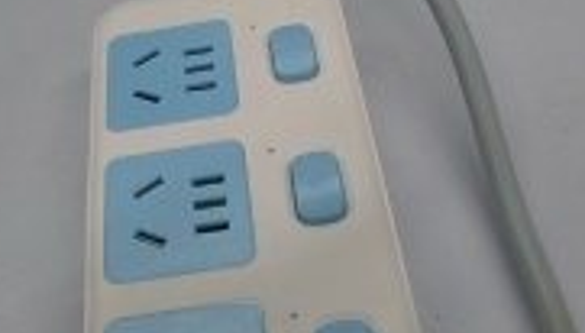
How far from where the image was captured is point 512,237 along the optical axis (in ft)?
0.589

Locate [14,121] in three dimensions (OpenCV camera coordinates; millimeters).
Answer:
(-89, -14, 221)

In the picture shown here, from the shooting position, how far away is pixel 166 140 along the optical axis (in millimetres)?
174

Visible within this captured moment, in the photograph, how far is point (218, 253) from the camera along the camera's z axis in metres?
0.155

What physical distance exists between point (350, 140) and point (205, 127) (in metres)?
0.036

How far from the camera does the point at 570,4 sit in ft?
0.738

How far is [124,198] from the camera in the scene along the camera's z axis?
0.544 ft

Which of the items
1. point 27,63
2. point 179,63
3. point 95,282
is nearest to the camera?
point 95,282

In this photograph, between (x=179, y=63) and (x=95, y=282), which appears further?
(x=179, y=63)

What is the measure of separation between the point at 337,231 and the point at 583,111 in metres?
0.091

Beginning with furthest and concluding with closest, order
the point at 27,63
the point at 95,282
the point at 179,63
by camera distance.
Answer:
1. the point at 27,63
2. the point at 179,63
3. the point at 95,282

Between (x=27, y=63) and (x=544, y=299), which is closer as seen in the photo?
(x=544, y=299)

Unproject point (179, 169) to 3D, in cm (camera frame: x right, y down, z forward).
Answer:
(-2.7, 0.1, 16.9)

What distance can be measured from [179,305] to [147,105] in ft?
0.188

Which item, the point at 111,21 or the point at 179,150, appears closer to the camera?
the point at 179,150

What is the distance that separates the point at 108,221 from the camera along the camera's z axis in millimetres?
162

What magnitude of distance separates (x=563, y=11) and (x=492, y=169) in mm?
70

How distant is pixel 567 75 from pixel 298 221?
10.3 centimetres

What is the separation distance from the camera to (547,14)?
224 millimetres

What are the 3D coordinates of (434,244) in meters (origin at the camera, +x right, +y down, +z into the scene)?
(0.037, 0.020, 0.184)

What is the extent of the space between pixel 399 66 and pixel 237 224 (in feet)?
0.283

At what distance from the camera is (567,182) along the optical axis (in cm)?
19.1

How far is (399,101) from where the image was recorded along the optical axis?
0.211 m
